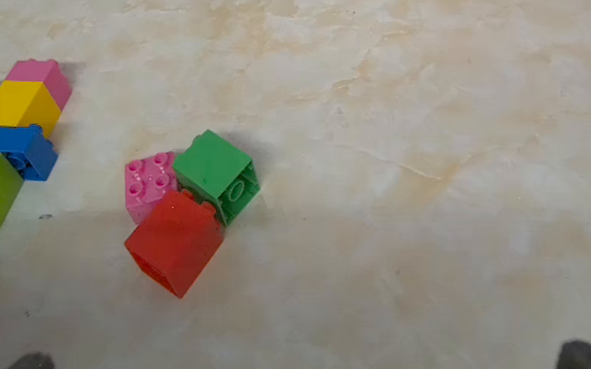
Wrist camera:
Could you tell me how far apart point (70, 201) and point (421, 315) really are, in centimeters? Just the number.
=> 23.3
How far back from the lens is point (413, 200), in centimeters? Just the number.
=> 32.5
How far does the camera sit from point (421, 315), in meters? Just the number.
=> 0.290
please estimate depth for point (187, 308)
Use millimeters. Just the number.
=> 307
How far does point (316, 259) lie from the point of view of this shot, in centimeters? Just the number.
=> 31.3
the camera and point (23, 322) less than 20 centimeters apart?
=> no
